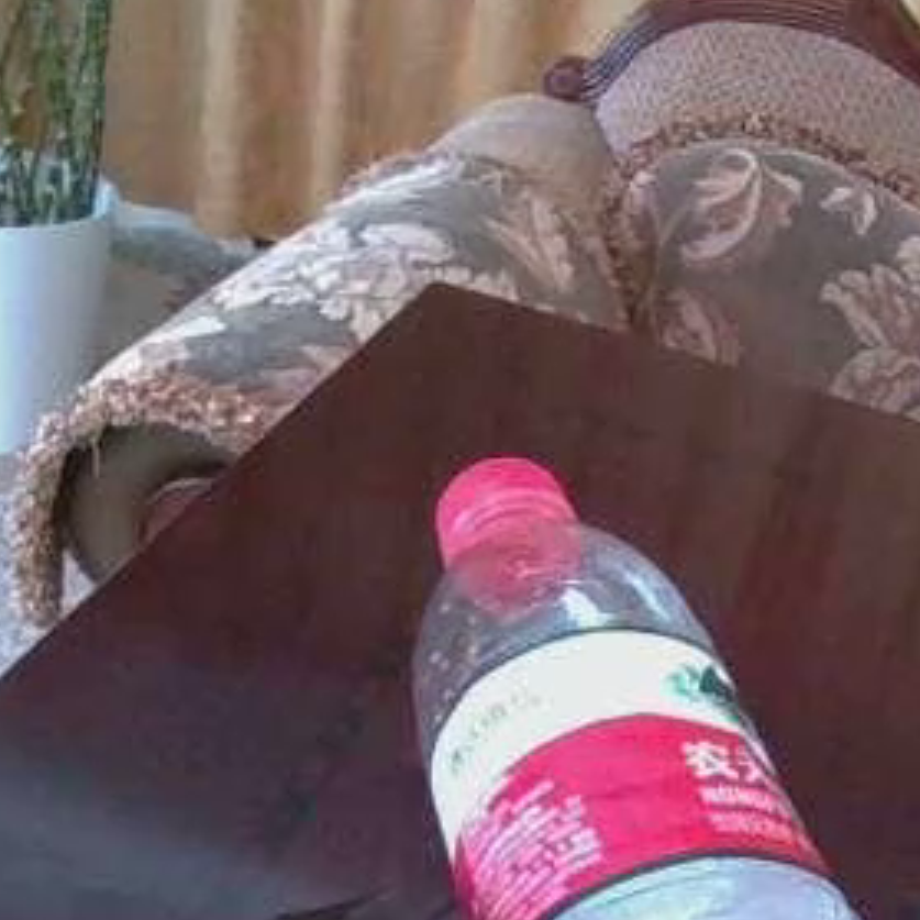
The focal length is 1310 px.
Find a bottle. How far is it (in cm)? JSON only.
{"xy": [641, 891], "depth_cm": 19.3}
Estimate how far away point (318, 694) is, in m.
0.310
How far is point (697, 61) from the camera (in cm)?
148.5
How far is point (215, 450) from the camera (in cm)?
84.2
